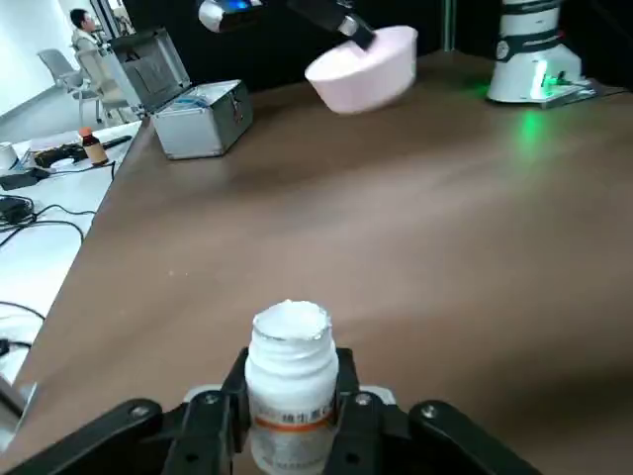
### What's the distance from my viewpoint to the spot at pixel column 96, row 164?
Approximately 104.7cm.

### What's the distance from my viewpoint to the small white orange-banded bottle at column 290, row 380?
Approximately 12.2cm.

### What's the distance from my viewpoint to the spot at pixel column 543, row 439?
Approximately 30.4cm.

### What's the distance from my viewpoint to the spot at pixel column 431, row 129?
Approximately 85.6cm.

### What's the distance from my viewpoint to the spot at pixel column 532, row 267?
Approximately 46.0cm.

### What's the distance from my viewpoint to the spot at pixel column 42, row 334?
Approximately 50.6cm.

